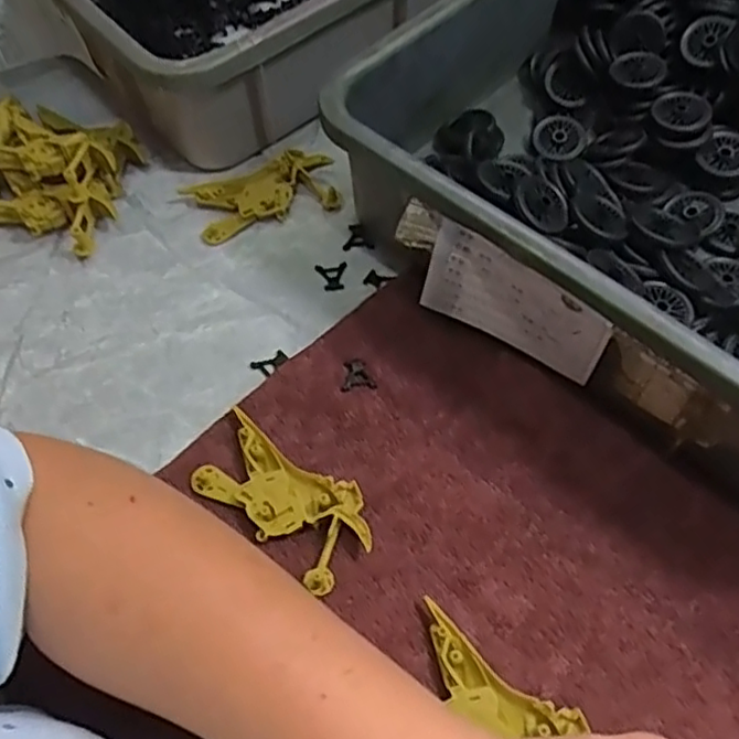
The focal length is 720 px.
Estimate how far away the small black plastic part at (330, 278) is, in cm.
47.2
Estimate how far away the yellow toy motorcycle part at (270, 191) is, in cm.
50.3
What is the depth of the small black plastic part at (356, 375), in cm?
42.2
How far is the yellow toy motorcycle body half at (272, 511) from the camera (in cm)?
38.5
